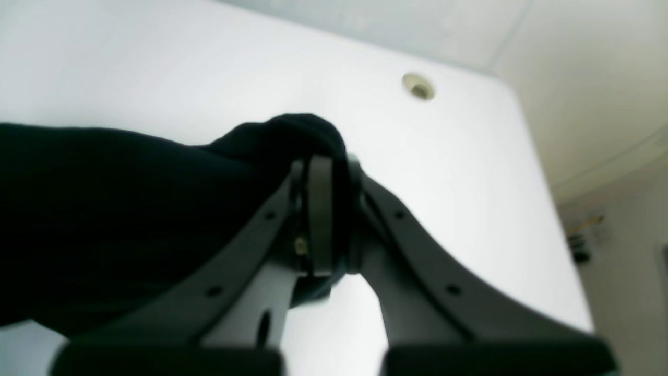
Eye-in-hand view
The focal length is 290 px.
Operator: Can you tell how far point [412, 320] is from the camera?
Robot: About 6.6cm.
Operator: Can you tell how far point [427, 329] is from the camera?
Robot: About 5.9cm.
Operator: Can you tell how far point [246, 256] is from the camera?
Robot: About 6.8cm.
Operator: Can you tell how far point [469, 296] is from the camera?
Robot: About 5.6cm.
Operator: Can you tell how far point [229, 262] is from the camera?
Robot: About 6.6cm.
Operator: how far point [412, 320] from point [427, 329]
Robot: About 0.7cm.
